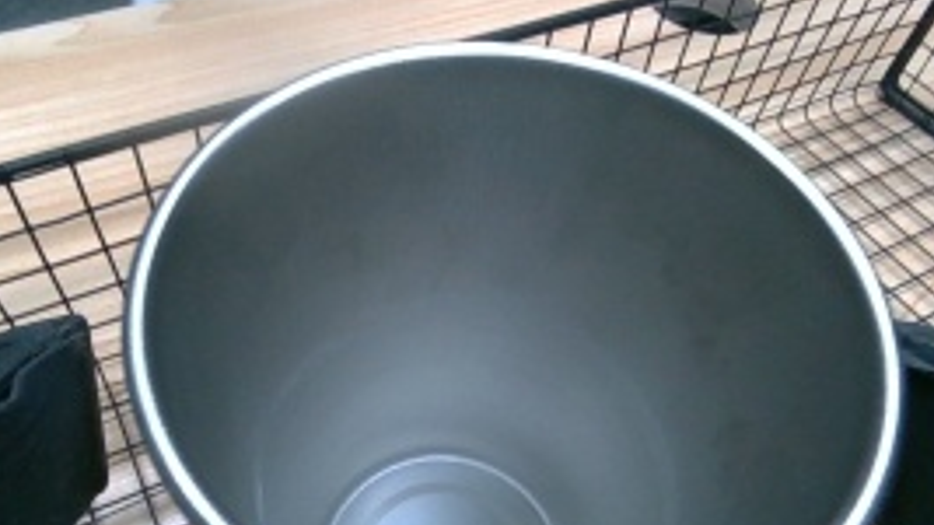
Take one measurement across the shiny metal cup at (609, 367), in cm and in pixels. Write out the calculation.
True size ≈ 7.5 cm
Opposite edges: (127, 367), (900, 367)
Apparent size = 900 - 127 = 773 px
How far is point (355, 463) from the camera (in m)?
0.167
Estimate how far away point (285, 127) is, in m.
0.106
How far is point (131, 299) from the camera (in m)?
0.082
